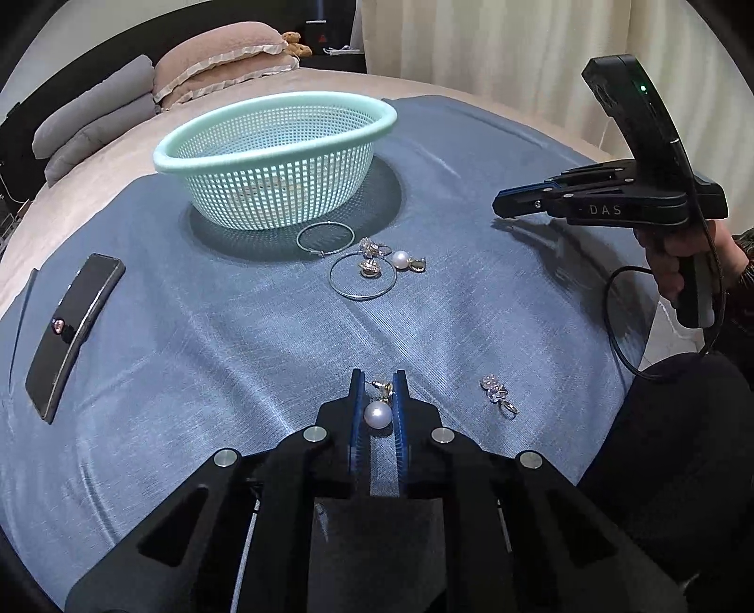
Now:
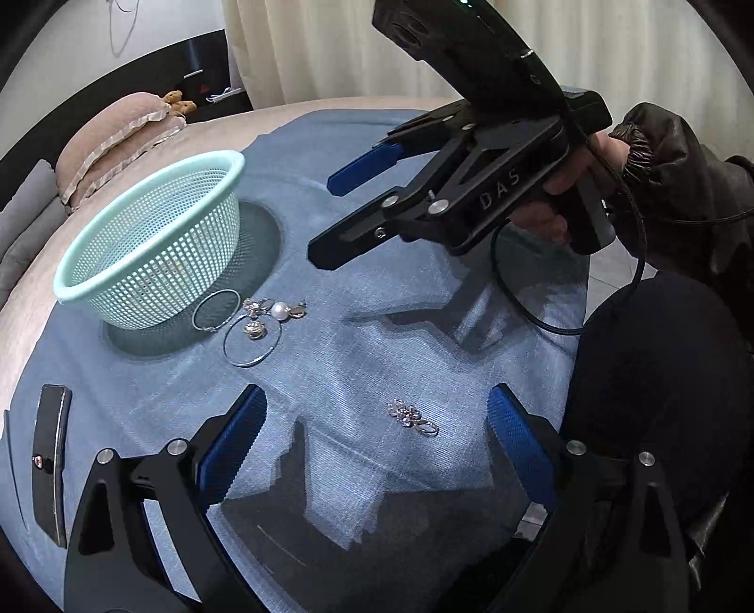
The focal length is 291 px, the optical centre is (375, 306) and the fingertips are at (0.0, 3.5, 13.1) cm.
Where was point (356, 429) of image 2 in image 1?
[451, 390]
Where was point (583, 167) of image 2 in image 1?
[701, 247]
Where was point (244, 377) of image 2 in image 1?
[348, 309]
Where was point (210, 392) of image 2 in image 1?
[306, 311]
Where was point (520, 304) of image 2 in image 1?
[610, 329]
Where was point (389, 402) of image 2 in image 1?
[485, 375]
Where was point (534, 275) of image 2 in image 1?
[617, 312]
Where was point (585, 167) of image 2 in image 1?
[703, 249]
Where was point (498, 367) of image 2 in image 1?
[573, 377]
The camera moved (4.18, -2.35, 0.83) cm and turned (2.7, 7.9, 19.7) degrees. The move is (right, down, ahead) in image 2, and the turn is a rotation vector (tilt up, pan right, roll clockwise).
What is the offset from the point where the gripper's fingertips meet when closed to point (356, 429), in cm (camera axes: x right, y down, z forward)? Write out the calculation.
Same point in image 1: (451, 390)
Lens distortion: too large to triangulate
Estimated depth ≈ 13.3 cm
Right of the camera ≈ -0.9 cm
Down from the camera ≈ 6.0 cm
From the fingertips = (right, down, depth) - fingertips = (-0.9, 6.0, 13.3) - (0.0, 3.5, 13.1) = (-0.9, 2.5, 0.2) cm
Between the fingers? no
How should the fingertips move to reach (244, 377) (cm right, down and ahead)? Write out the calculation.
Same point in image 1: (348, 309)
Lens distortion: too large to triangulate
Estimated depth ≈ 15.4 cm
Right of the camera ≈ -7.7 cm
Down from the camera ≈ 4.2 cm
From the fingertips = (right, down, depth) - fingertips = (-7.7, 4.2, 15.4) - (0.0, 3.5, 13.1) = (-7.7, 0.7, 2.3) cm
Between the fingers? no
